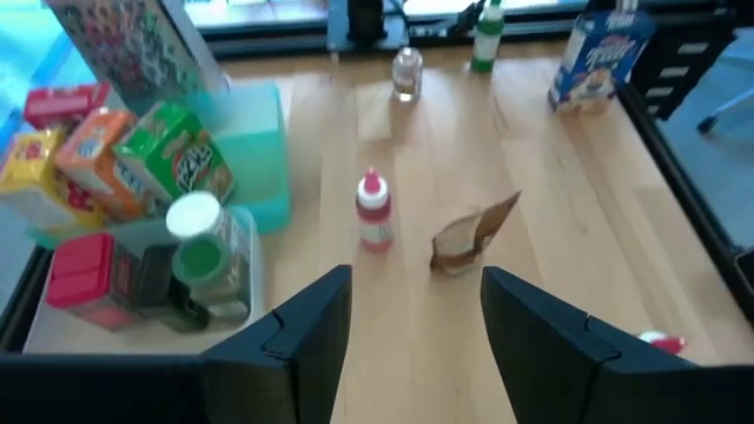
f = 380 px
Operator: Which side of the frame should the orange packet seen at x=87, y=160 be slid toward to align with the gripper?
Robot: Right
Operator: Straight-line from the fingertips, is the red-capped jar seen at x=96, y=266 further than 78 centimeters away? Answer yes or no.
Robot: No
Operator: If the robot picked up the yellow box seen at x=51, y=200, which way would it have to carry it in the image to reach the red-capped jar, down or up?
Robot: Down
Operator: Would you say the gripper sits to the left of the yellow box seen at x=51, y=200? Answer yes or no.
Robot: No
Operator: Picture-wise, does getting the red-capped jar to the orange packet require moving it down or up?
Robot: Up
